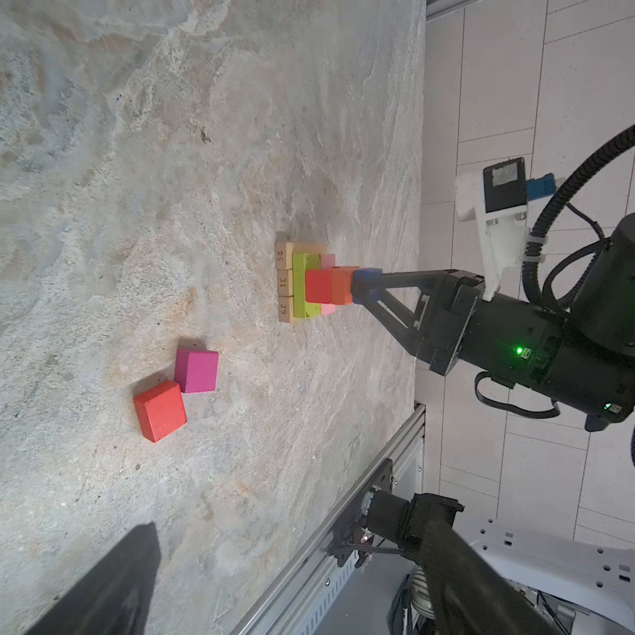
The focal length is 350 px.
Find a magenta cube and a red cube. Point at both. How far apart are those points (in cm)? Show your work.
Magenta cube: pixel (194, 362), depth ≈ 27.0 cm
Red cube: pixel (159, 404), depth ≈ 25.0 cm
Offset in the image plane ≈ 3.2 cm
Depth offset = 27.0 - 25.0 = 2.0 cm
Total distance = √(offset in the image plane² + depth offset²) = √(3.2² + 2.0²) = 3.8 cm
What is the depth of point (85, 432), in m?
0.227
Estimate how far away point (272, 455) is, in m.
0.386
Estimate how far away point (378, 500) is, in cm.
56.5
